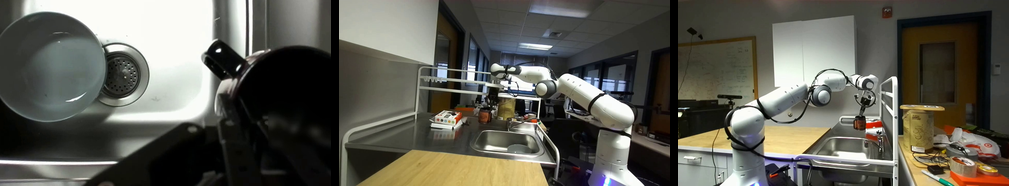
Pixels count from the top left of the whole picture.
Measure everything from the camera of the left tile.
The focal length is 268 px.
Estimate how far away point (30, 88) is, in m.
0.481
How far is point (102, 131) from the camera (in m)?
0.503
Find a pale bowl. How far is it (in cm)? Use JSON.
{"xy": [45, 68], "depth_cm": 49.1}
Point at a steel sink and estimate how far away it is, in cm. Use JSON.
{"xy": [179, 94], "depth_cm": 50.5}
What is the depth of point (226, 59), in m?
0.187
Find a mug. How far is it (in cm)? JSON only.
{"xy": [307, 79], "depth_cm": 18.9}
